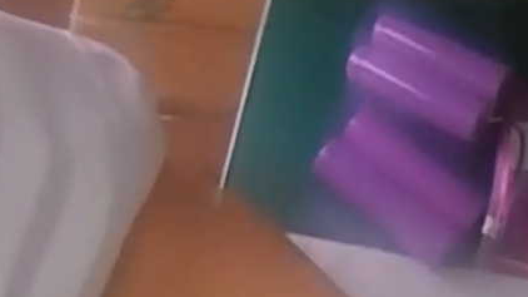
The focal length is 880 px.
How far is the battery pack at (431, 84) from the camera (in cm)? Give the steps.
Edge pixels: (351, 52), (491, 119)
Actual span ≈ 6.3 cm
Apparent span = sqrt((491 - 351)^2 + (119 - 52)^2) = 155 px
Depth = focal length * actual span / apparent span = 880 * 6.3 / 155 = 35.8 cm
